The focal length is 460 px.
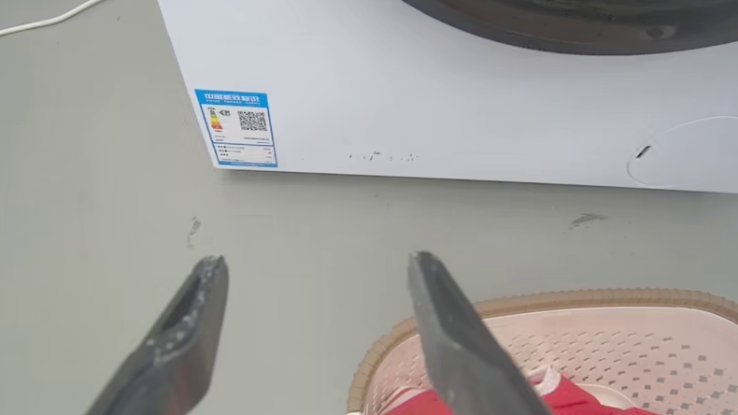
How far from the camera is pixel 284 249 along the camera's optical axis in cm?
50.5

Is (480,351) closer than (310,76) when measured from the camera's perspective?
Yes

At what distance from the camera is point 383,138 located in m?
0.48

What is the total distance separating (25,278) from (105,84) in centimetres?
31.7

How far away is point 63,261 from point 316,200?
11.57 inches

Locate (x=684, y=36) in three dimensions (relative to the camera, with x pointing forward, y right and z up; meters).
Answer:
(0.315, 0.204, 0.111)

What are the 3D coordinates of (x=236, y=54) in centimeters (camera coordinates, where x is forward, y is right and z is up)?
(39.3, -11.3, 13.1)

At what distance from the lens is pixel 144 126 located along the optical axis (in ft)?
1.98

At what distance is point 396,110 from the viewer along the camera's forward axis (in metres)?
0.45

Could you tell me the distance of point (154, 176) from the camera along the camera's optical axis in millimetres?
555

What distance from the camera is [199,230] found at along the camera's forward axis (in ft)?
1.68

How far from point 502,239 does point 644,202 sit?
18.7 centimetres

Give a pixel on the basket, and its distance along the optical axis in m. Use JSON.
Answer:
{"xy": [668, 327], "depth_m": 0.338}

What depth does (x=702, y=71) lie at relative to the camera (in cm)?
40.0

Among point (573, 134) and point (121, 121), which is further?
point (121, 121)

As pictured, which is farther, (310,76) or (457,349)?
(310,76)

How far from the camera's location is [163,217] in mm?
521

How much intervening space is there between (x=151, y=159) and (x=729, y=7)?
1.878 feet
